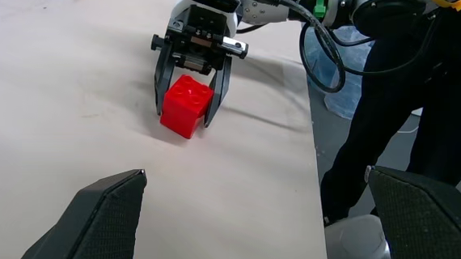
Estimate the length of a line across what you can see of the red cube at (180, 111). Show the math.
True span ~ 4.8 cm
Endpoints: (171, 129), (197, 82)
Span in the image = sqrt((197 - 171)**2 + (129 - 82)**2) = 54 px
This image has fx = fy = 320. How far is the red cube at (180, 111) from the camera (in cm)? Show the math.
Distance from the camera = focal length * true span / span in the image = 320 * 4.8 / 54 = 28.4 cm
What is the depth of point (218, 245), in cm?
21.2
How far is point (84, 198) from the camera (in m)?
0.07
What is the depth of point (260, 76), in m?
0.40
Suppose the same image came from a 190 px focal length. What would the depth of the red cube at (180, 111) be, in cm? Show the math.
Distance from the camera = focal length * true span / span in the image = 190 * 4.8 / 54 = 16.9 cm
